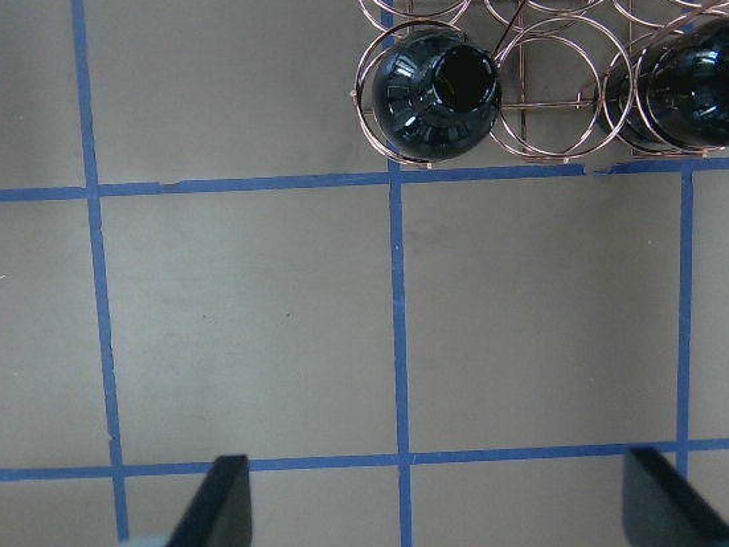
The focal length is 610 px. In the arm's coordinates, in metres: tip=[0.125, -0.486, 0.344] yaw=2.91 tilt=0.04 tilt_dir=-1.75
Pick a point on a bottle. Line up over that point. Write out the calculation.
Bottle: at (434, 86)
Where the gripper would land: (403, 286)
Error right in the image ≈ 0.008 m
Error up in the image ≈ 0.114 m
Image right, in the arm's axes = (cos(yaw), sin(yaw)) = (cos(2.91), sin(2.91)) = (-0.973, 0.230)
Image up, in the arm's axes = (-sin(yaw), cos(yaw)) = (-0.230, -0.973)
Move = error right × image right + error up × image up = 0.008 × (-0.973, 0.230) + 0.114 × (-0.230, -0.973) = (-0.034, -0.109) m
New position = tip + move = (0.125, -0.486) + (-0.034, -0.109) = (0.091, -0.595) m
Length of the move = √((-0.034)² + (-0.109)²) = 0.114 m
Lined up before moving (within 0.02 m)? 0.114 ≥ 0.02, so no
